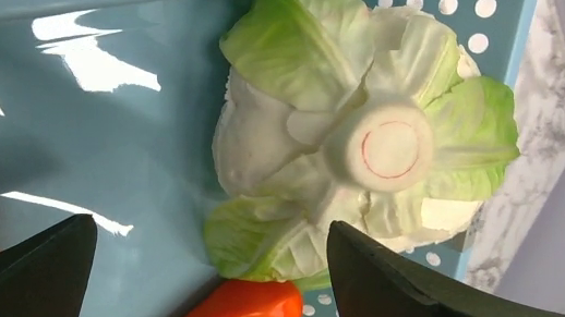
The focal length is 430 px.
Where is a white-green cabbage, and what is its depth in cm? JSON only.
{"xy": [361, 120], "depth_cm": 14.4}
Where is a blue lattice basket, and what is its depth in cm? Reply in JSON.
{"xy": [41, 100], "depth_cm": 15.2}
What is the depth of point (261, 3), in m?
0.16
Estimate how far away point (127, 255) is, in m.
0.20
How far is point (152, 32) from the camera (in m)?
0.17
